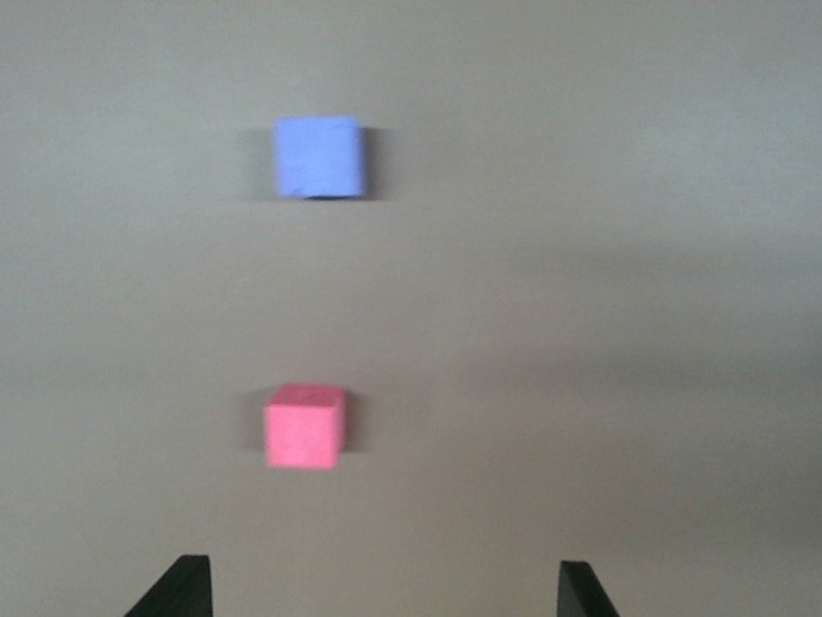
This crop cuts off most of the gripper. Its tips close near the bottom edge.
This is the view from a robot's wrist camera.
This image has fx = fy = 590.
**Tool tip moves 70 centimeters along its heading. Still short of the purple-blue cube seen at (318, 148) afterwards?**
No

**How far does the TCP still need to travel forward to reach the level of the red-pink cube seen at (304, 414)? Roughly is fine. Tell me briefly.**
The red-pink cube seen at (304, 414): 36 centimeters.

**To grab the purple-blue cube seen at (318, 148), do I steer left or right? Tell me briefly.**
That's left.

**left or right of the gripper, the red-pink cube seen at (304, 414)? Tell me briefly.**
I'd say left.

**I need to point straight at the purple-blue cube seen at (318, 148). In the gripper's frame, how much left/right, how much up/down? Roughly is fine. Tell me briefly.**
You'd move 7 centimeters left and 21 centimeters up.

